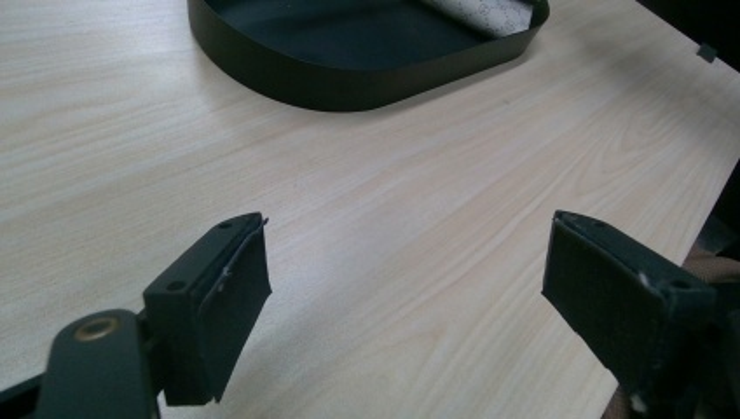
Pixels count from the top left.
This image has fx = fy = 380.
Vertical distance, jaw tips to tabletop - 2.2 in
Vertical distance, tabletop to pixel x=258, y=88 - 0.0 in
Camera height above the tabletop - 5.8 in
